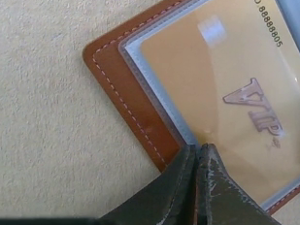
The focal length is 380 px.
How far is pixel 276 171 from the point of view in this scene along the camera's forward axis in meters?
0.156

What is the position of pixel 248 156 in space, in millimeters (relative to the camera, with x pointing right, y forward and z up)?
(40, 153, -18)

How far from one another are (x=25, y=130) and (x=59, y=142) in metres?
0.012

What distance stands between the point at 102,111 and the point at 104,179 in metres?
0.026

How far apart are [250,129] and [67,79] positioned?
0.073m

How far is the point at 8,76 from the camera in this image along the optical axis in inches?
5.51

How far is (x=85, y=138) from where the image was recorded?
148 millimetres

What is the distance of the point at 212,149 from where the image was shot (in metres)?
0.136

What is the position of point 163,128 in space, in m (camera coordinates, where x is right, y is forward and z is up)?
(0.006, 0.148, -0.006)

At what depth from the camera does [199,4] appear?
0.450ft

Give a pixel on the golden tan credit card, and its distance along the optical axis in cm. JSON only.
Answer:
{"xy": [233, 96], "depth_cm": 14.6}

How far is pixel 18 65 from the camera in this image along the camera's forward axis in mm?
140

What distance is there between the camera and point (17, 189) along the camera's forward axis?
0.479 ft

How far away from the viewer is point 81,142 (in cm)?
14.8

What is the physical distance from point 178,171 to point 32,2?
0.258 ft
